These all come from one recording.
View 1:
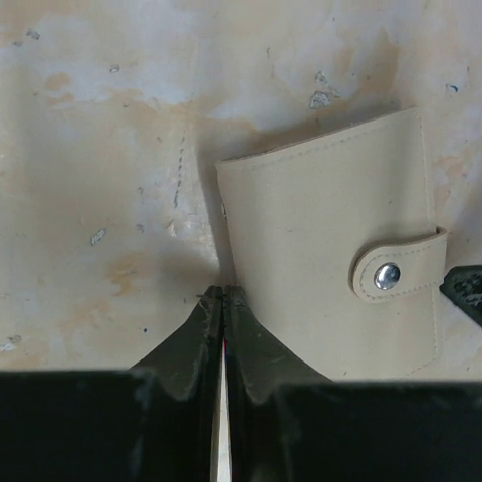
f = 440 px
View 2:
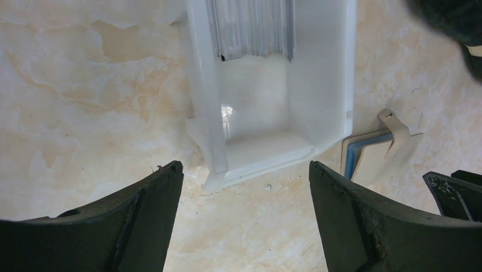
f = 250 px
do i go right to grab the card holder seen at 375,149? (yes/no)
yes
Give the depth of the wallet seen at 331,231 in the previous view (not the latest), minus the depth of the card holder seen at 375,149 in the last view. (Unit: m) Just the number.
-0.151
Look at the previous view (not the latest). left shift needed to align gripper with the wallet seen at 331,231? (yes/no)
no
